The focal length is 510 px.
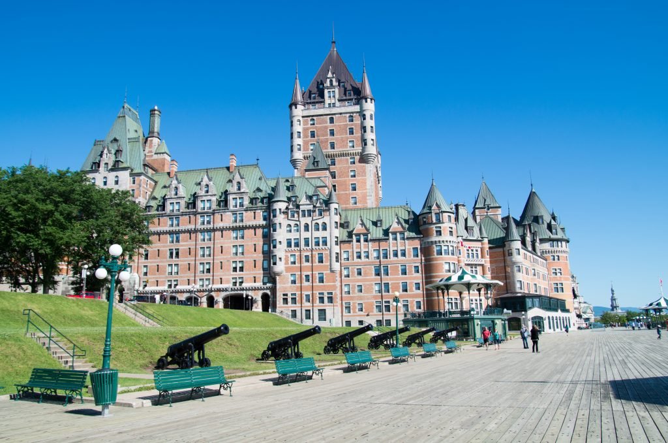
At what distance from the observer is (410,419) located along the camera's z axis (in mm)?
12492

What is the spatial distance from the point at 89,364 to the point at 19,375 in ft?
11.8

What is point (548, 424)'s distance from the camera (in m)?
11.6

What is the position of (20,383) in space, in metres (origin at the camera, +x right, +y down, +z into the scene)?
(-12.19, 6.30, 19.95)

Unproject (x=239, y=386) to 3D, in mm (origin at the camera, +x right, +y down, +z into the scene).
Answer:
(-3547, 6198, 19312)

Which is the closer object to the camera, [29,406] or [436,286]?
[29,406]

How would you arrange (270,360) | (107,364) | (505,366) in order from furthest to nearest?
1. (270,360)
2. (505,366)
3. (107,364)

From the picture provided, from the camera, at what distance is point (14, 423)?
1298cm

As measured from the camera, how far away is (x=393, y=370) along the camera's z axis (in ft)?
85.4

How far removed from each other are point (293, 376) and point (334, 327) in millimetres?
31182

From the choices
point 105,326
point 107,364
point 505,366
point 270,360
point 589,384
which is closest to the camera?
point 107,364

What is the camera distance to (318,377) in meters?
23.1

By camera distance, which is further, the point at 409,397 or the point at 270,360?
the point at 270,360

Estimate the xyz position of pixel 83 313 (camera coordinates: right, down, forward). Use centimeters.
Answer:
(-2075, 766, 4256)

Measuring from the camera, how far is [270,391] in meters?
18.8

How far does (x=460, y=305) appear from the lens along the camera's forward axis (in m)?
79.0

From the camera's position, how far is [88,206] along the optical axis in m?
54.7

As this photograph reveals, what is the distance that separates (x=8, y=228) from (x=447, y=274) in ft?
190

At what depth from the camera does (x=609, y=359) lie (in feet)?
98.3

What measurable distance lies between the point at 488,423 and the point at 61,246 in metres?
46.8

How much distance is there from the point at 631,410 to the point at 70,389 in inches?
631

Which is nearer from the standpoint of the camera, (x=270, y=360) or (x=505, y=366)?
(x=505, y=366)

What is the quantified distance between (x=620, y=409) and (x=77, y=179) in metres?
54.2
